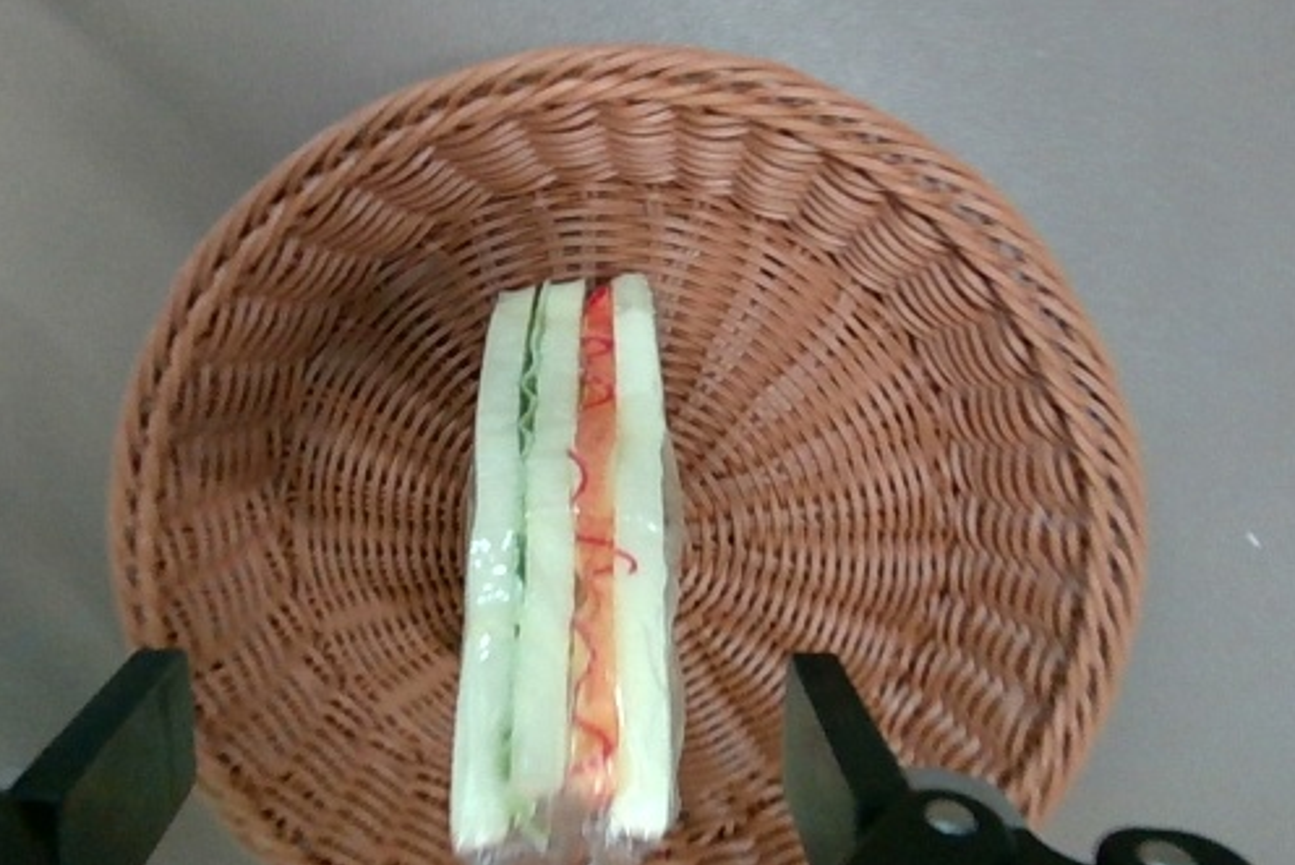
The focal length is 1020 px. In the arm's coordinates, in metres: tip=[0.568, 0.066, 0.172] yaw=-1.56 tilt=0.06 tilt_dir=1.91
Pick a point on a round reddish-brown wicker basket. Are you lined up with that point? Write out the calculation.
Round reddish-brown wicker basket: at (904, 435)
Spot straight below the gripper: (544, 477)
Offset right in the image ≈ 0.108 m
Offset up in the image ≈ -0.006 m (measured parallel to the ground, though from here the point appears above the landing spot)
Image right, in the arm's axes = (cos(yaw), sin(yaw)) = (cos(-1.56), sin(-1.56)) = (0.011, -1.000)
Image up, in the arm's axes = (-sin(yaw), cos(yaw)) = (1.000, 0.011)
Move = offset right · image right + offset up · image up = 0.108 · (0.011, -1.000) + (-0.006) · (1.000, 0.011) = (-0.005, -0.108) m
New position = tip + move = (0.568, 0.066) + (-0.005, -0.108) = (0.563, -0.042) m
Distance to move = √((-0.005)² + (-0.108)²) = 0.108 m
Lined up (within 0.02 m)? 0.108 ≥ 0.02, so no
